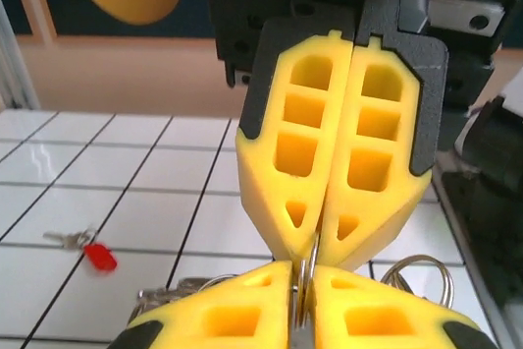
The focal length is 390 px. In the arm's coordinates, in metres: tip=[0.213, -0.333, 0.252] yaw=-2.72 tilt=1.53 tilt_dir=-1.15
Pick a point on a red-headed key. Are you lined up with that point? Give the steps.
Red-headed key: pixel (95, 254)
Going straight down, the gripper lands at: (303, 279)
Gap right in the image ≈ -0.209 m
Gap up in the image ≈ 0.222 m
Image right, in the arm's axes = (cos(yaw), sin(yaw)) = (cos(-2.72), sin(-2.72)) = (-0.912, -0.409)
Image up, in the arm's axes = (-sin(yaw), cos(yaw)) = (0.409, -0.912)
Move = gap right × image right + gap up × image up = -0.209 × (-0.912, -0.409) + 0.222 × (0.409, -0.912) = (0.281, -0.117) m
New position = tip + move = (0.213, -0.333) + (0.281, -0.117) = (0.494, -0.450) m
Length of the move = √(0.281² + (-0.117)²) = 0.304 m
Lined up (within 0.02 m)? 0.304 ≥ 0.02, so no
